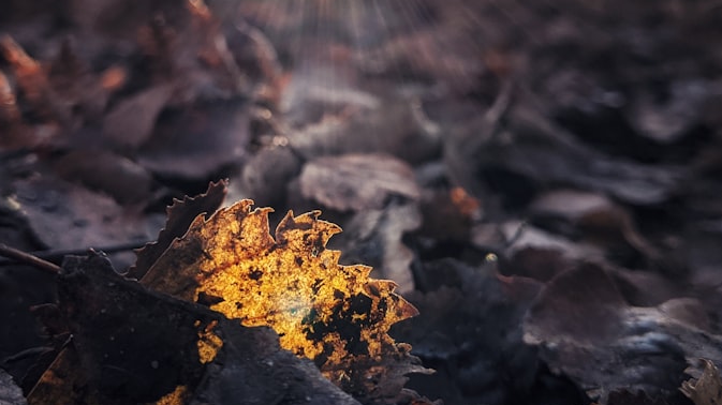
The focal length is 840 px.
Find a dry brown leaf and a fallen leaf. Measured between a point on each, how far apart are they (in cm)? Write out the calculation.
Dry brown leaf: at (286, 287), depth ≈ 16.7 cm
Fallen leaf: at (205, 389), depth ≈ 15.1 cm
Gap in the image plane ≈ 2.0 cm
Depth gap = 16.7 - 15.1 = 1.6 cm
Total distance = sqrt(gap in the image plane^2 + depth gap^2) = sqrt(2.0^2 + 1.6^2) = 2.6 cm
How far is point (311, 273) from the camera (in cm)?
16.9
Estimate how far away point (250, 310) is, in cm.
16.4
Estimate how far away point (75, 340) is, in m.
0.155
